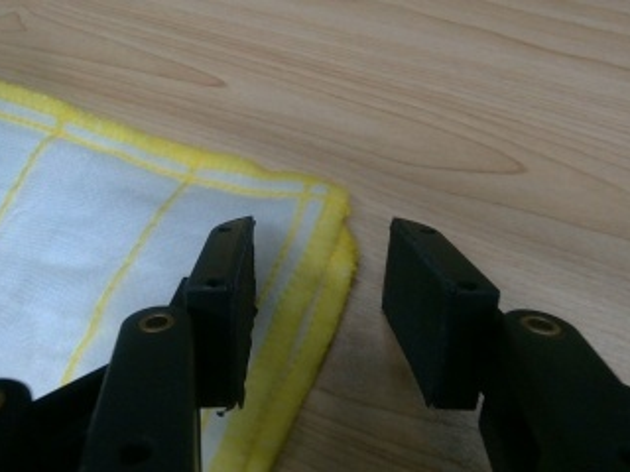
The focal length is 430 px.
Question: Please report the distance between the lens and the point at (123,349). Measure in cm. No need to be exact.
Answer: 6 cm

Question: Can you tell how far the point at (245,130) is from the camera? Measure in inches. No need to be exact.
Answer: 5 in

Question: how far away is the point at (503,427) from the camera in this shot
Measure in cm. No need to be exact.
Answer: 7 cm

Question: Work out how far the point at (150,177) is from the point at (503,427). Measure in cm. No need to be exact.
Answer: 11 cm

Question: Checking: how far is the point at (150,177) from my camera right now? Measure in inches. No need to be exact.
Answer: 5 in

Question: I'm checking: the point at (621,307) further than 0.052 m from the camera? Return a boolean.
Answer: true

